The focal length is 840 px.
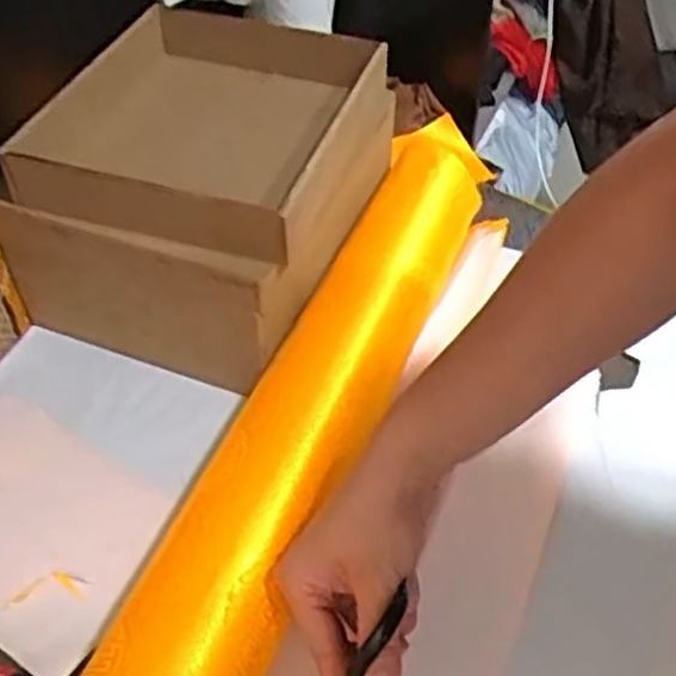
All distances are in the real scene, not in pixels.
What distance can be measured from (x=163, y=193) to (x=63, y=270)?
11.7cm

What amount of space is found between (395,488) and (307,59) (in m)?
0.404

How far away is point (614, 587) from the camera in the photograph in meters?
0.513

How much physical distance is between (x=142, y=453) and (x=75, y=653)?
0.146 meters

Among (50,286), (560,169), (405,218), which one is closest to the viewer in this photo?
(50,286)

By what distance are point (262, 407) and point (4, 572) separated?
0.631 feet

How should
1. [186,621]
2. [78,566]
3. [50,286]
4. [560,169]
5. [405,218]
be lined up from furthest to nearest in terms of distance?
[560,169] > [405,218] > [50,286] > [78,566] > [186,621]

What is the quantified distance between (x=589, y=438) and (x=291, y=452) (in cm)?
23.0

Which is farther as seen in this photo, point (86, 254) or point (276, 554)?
point (86, 254)

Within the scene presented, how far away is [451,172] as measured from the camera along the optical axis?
75.4 cm

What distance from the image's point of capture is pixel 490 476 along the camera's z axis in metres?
0.558

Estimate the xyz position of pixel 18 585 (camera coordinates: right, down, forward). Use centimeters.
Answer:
(-20.0, 15.5, 52.7)

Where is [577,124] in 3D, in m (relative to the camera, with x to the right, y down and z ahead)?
(0.452, -0.401, 1.589)

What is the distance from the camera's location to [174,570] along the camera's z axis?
0.450m

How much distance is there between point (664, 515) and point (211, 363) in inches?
13.13

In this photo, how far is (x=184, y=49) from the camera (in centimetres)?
70.6

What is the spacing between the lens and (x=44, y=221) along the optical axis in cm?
57.8

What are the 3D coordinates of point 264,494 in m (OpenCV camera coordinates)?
(-0.043, 0.091, 0.489)

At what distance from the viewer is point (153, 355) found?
63.0 centimetres

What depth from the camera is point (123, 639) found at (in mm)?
425

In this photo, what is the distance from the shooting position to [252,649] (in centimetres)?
43.6

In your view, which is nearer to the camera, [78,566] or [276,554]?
[276,554]

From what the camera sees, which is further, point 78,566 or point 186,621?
point 78,566
